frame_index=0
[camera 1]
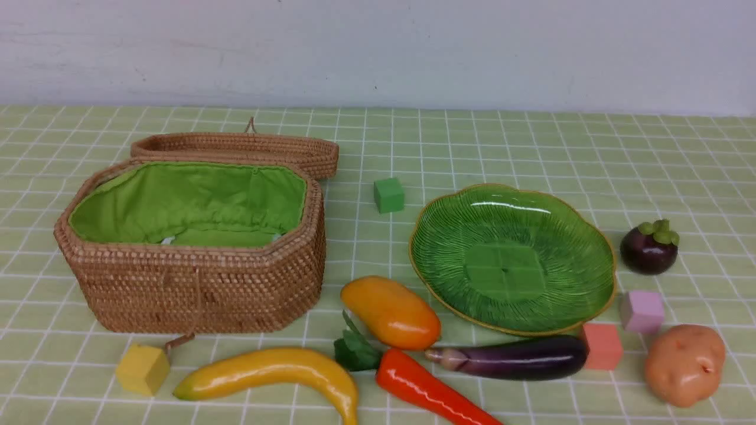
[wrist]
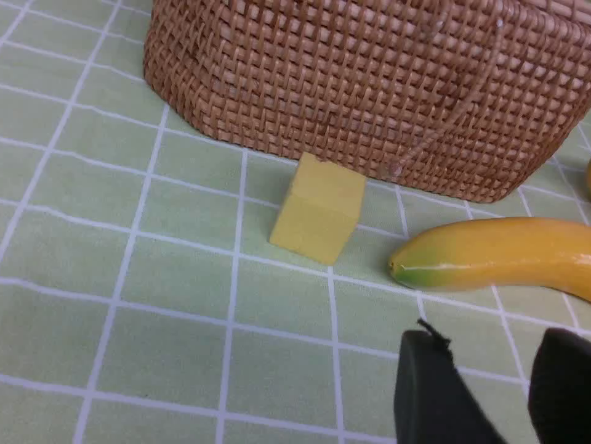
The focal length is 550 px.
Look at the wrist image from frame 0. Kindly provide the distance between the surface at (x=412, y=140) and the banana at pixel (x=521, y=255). 87mm
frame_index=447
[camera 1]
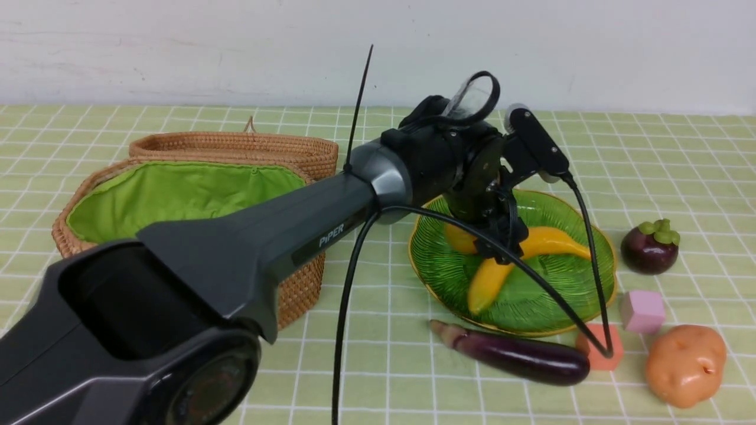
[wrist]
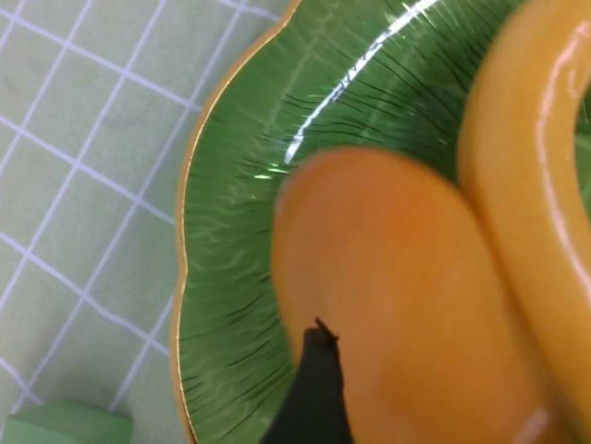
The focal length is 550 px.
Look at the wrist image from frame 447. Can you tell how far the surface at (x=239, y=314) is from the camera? 187mm
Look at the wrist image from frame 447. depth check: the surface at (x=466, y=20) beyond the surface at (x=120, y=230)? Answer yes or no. no
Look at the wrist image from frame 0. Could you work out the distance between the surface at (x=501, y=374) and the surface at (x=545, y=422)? 175mm
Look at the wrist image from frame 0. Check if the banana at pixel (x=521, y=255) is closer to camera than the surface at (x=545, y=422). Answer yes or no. no
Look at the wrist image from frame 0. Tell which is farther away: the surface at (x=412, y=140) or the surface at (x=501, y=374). the surface at (x=412, y=140)
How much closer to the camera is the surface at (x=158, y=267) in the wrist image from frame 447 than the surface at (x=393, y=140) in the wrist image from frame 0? 99mm
